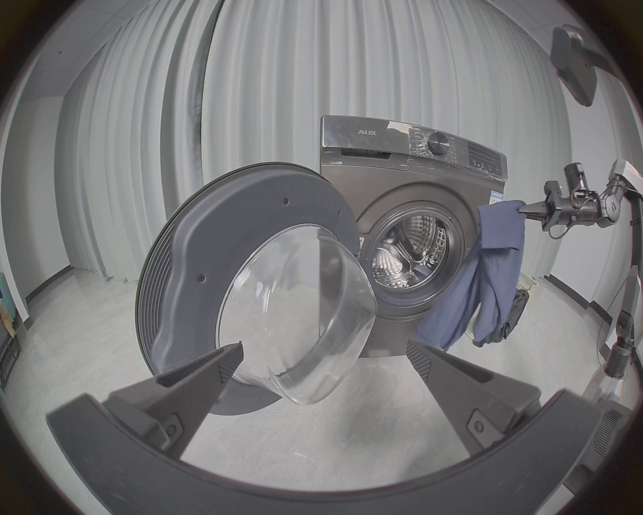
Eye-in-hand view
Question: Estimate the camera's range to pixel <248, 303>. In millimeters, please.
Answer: About 184 mm

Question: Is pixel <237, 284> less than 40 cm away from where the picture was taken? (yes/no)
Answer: Yes

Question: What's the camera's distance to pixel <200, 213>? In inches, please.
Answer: About 5.3 in

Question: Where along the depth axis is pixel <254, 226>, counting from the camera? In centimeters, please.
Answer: About 17.9 cm

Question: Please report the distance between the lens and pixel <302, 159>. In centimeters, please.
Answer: About 82.7 cm

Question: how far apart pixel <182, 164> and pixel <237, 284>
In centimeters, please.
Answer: About 102.5 cm

